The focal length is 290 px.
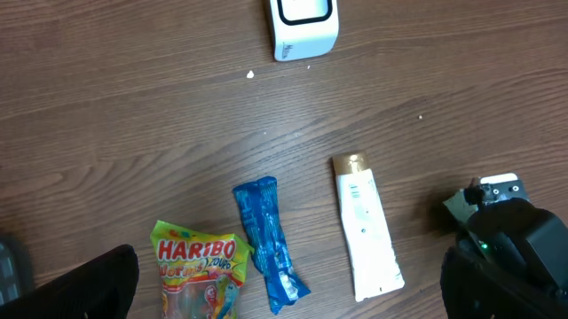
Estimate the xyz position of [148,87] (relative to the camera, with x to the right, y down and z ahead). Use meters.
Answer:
(-0.193, -0.104, 0.406)

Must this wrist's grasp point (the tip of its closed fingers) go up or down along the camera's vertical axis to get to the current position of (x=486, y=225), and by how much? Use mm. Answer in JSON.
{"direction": "down", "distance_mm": 27}

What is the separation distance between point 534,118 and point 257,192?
488 mm

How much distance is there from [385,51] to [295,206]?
284mm

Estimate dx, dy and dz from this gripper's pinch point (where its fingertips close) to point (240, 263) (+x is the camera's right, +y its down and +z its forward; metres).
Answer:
(-0.057, 0.099, 0.276)

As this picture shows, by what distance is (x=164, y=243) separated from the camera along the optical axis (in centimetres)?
36.6

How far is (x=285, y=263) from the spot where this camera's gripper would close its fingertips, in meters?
0.30

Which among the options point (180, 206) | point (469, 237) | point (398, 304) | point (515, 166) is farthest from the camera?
point (515, 166)

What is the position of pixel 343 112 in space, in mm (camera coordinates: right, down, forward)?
(88, -73, 442)

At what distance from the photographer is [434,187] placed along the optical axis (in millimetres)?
453

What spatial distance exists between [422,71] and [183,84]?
0.38 metres

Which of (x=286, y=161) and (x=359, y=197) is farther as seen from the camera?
(x=286, y=161)

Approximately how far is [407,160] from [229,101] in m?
0.29

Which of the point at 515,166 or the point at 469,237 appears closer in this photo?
the point at 469,237

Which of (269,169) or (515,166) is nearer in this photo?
(269,169)

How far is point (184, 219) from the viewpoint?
399mm

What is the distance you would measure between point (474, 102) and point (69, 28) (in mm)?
625

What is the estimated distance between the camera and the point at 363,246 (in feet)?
1.33

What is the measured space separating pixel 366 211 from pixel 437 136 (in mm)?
183

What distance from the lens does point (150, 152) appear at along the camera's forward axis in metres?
0.40

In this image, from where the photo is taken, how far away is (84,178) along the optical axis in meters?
0.39

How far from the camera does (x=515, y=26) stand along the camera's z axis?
1.625ft

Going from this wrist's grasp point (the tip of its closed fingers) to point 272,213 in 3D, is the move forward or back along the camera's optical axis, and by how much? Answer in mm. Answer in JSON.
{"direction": "forward", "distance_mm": 291}

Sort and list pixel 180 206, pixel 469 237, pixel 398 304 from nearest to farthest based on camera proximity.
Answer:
pixel 469 237 → pixel 180 206 → pixel 398 304

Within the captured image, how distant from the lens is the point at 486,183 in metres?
0.34

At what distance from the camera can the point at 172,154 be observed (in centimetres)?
40.3

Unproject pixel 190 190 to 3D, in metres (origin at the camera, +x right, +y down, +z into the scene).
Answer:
(-0.133, 0.041, 0.403)
